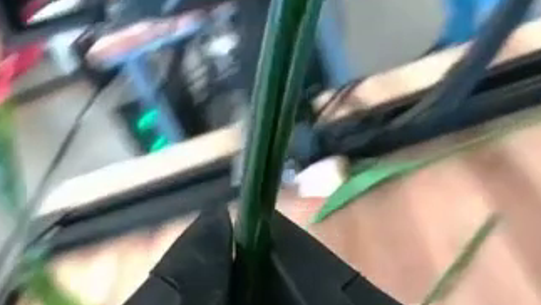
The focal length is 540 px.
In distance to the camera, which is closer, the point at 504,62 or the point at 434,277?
the point at 434,277

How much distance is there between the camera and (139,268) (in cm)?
58.3

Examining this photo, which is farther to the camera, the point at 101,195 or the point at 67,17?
the point at 101,195

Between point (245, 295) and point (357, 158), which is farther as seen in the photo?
point (357, 158)

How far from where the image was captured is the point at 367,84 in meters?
0.757

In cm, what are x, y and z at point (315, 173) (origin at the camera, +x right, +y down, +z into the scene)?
(4.5, 2.2, 58.9)

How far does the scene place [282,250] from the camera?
0.085 metres

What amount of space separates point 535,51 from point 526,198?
0.789ft

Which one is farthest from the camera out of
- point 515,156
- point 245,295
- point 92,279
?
point 92,279

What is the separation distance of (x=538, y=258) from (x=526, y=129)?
17.3 centimetres

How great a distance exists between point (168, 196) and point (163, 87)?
131.1 centimetres

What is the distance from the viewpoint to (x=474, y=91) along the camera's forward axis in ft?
2.010

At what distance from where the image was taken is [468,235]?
1.549 feet

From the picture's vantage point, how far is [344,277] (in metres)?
0.078

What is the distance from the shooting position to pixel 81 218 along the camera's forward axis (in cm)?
69.1

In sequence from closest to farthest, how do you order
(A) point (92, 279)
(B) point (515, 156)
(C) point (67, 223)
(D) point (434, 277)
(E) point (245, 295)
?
(E) point (245, 295) < (D) point (434, 277) < (B) point (515, 156) < (A) point (92, 279) < (C) point (67, 223)

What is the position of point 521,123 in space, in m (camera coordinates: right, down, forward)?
(0.245, -0.029, 0.576)

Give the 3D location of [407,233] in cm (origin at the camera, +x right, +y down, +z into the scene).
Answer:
(11.7, 7.1, 49.6)

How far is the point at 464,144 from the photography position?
578 millimetres

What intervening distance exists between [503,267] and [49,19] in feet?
1.279

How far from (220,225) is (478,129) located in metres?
0.543

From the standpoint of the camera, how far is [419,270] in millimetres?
457

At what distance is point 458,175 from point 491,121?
3.62 inches
